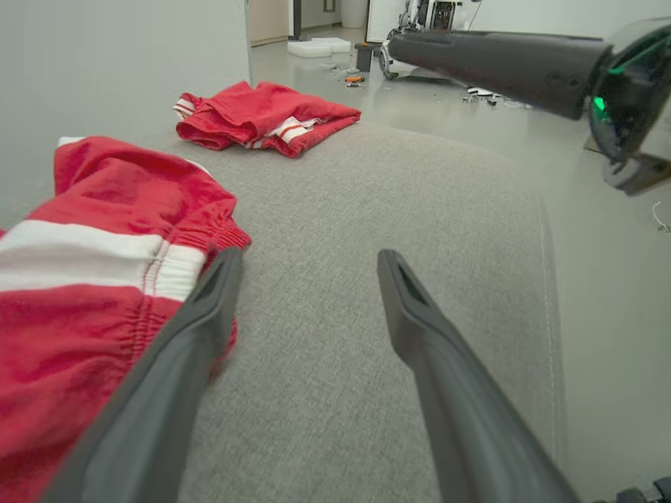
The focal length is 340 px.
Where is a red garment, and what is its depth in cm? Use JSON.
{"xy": [265, 117], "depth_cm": 36.4}
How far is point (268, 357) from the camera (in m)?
0.17
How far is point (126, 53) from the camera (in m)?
0.69
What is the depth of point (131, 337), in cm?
10.4
